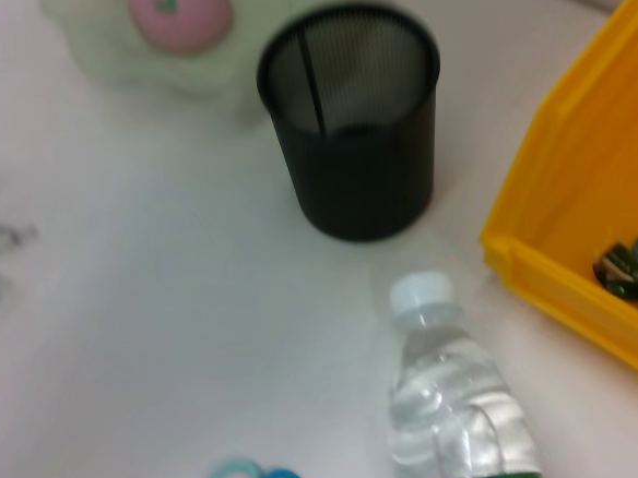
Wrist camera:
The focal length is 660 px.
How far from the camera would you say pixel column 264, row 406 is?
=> about 331 mm
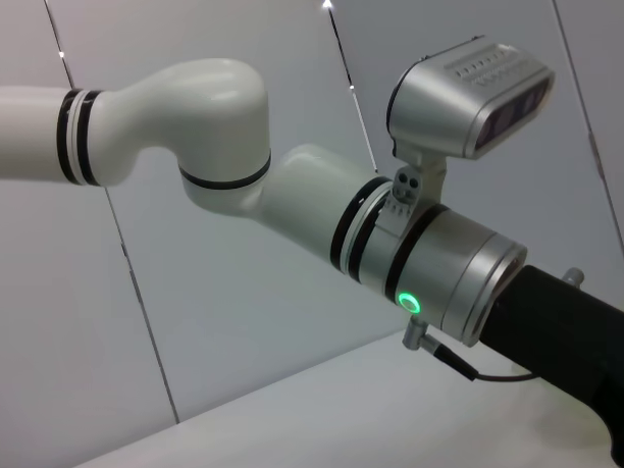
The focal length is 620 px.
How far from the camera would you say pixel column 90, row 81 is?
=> about 833 mm
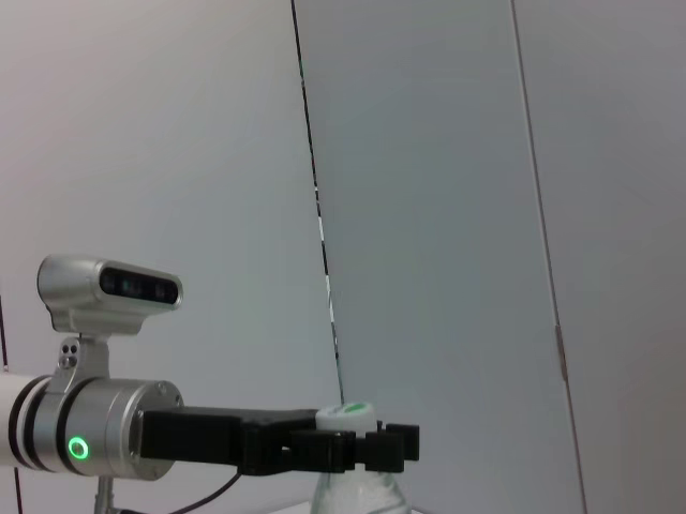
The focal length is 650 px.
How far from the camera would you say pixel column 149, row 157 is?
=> about 813 mm
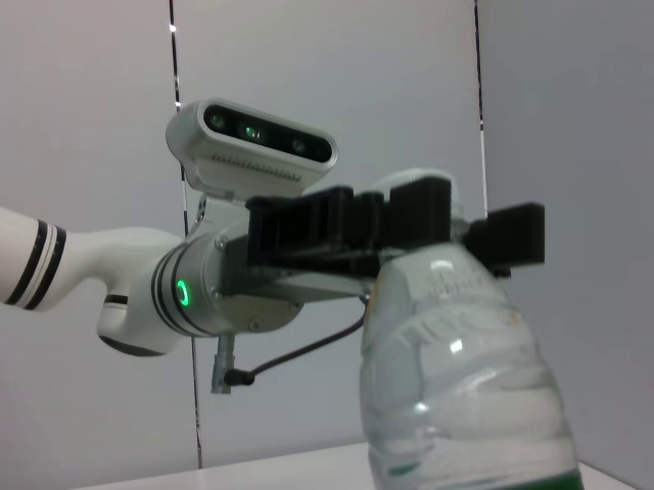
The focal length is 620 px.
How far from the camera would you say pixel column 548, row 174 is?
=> about 719 mm
